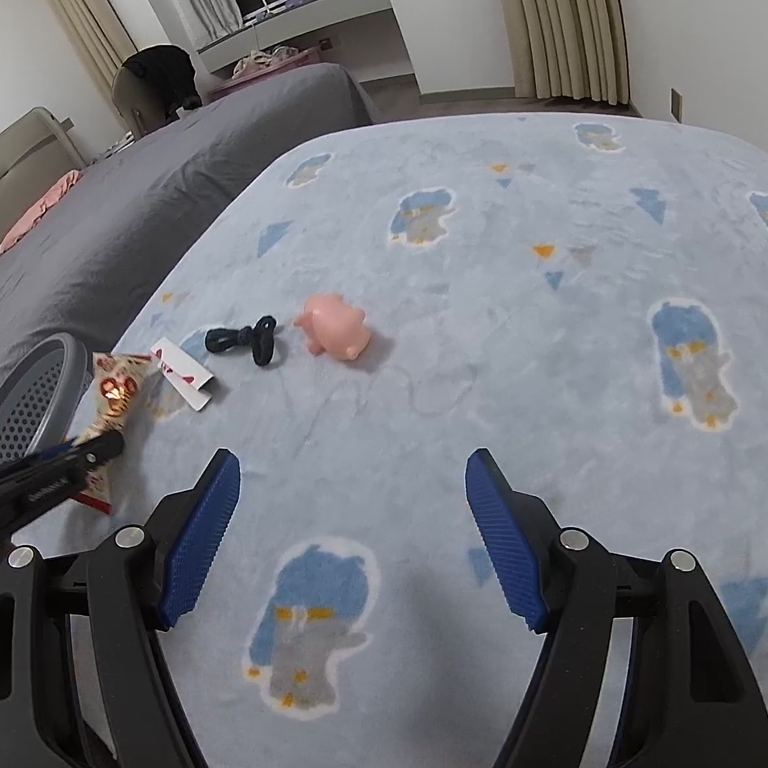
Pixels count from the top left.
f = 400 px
Width of the pink pig toy please. I need it in centimetres. Leave out the unit.
=> 4.3
please estimate depth for the blue patterned cloth
I need it in centimetres. Leave out the unit.
=> 19.9
Give the depth of the pink pig toy relative to the camera. I need it in centimetres. Leave out the unit.
=> 22.6
